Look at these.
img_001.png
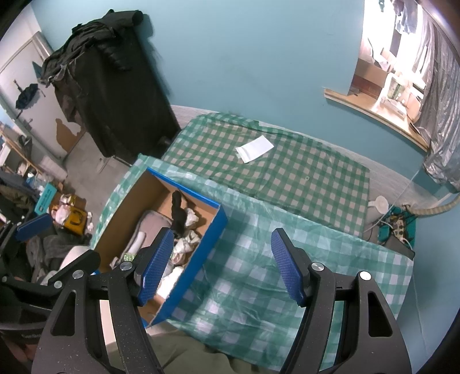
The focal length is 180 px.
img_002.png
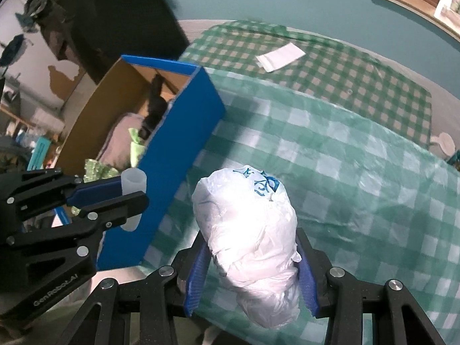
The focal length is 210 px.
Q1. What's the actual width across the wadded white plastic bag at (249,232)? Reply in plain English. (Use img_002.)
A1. Around 4.1 cm, I'd say.

